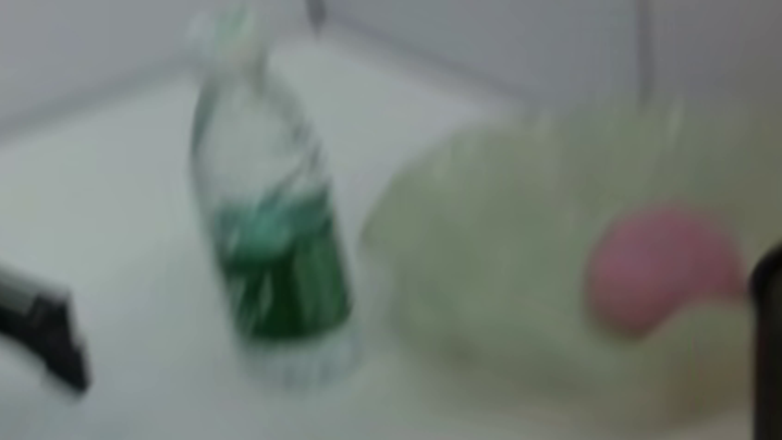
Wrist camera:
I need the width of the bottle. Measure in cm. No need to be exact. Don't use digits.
six centimetres
